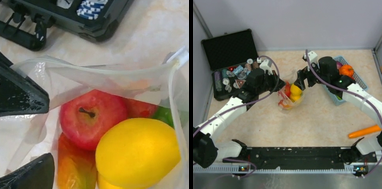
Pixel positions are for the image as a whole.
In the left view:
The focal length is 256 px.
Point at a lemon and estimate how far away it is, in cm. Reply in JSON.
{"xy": [138, 153], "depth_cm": 21.6}
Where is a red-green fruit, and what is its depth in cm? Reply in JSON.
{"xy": [76, 174], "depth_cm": 26.2}
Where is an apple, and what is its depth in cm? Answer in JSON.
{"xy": [91, 118], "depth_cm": 27.1}
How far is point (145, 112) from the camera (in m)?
0.29
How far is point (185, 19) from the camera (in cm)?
41.6
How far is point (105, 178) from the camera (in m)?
0.23
